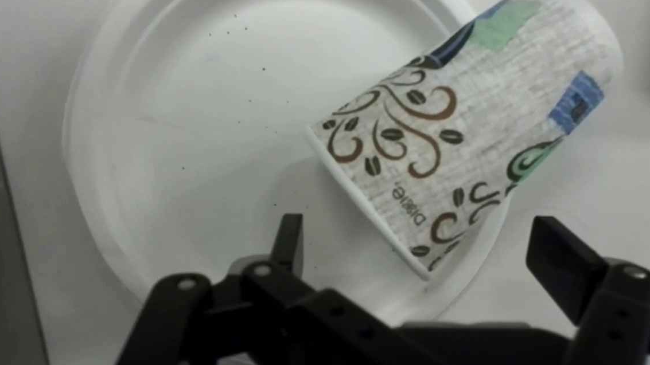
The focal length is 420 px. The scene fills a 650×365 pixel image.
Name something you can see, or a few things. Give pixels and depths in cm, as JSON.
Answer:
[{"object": "paper cup", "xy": [447, 129], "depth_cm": 15.3}, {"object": "plate", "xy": [137, 168], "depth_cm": 21.2}]

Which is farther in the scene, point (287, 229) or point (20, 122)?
point (20, 122)

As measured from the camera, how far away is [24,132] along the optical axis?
0.21m

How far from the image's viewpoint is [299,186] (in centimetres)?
22.9

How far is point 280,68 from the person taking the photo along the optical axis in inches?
8.63

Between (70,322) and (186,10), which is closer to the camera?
(186,10)

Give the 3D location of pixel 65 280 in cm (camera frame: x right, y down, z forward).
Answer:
(-13.6, 5.2, 22.4)

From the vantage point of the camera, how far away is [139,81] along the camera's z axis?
0.671 ft

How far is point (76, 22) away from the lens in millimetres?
209

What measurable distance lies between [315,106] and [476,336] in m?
0.16

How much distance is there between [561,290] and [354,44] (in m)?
0.15

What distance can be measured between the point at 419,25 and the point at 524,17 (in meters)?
0.07

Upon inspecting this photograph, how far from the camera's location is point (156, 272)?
214mm

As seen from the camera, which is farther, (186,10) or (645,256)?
(645,256)

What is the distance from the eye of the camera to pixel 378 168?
0.492 ft

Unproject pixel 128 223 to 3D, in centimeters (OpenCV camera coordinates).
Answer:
(-9.7, 2.0, 20.9)

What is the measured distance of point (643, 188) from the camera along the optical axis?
0.25m

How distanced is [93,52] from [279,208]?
0.375 feet
